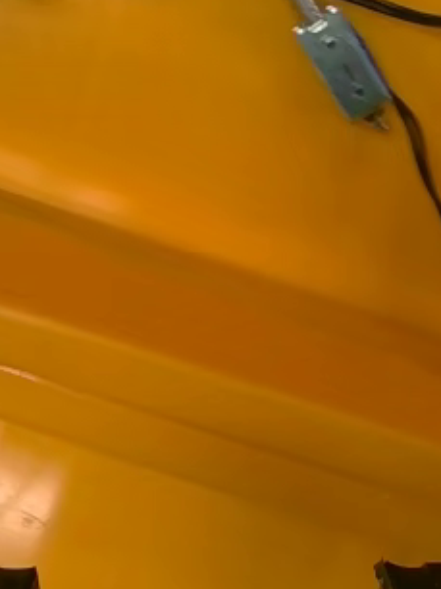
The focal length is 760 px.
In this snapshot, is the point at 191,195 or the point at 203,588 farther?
the point at 203,588

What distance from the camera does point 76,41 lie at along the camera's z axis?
0.216 meters

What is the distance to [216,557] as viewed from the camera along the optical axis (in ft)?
0.907

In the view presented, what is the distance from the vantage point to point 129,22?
0.702 feet

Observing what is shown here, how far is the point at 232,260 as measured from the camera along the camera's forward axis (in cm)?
23.8

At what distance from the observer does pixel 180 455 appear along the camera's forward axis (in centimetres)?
18.8

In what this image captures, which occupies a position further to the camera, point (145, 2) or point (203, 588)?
point (203, 588)

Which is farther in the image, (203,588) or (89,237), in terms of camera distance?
(203,588)

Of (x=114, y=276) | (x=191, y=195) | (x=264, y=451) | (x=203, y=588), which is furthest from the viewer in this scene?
(x=203, y=588)

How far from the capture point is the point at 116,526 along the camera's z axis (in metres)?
0.274

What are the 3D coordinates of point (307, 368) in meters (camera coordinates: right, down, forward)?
(0.022, 0.019, 0.197)

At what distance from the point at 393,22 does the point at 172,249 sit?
0.094 meters

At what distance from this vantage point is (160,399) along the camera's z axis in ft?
0.602

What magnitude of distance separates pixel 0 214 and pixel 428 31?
0.440 ft

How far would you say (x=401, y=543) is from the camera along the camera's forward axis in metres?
0.193

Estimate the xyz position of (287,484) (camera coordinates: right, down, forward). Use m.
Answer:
(0.016, 0.046, 0.189)

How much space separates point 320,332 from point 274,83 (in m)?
0.074

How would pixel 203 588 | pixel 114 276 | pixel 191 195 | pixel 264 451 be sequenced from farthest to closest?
pixel 203 588
pixel 191 195
pixel 114 276
pixel 264 451

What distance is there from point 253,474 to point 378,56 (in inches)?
4.76

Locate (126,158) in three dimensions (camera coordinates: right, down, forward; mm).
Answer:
(-29, -41, 228)

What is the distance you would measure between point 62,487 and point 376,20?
18.6cm

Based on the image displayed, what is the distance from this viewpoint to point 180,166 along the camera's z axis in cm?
22.8

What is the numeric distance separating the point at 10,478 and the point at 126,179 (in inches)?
4.55
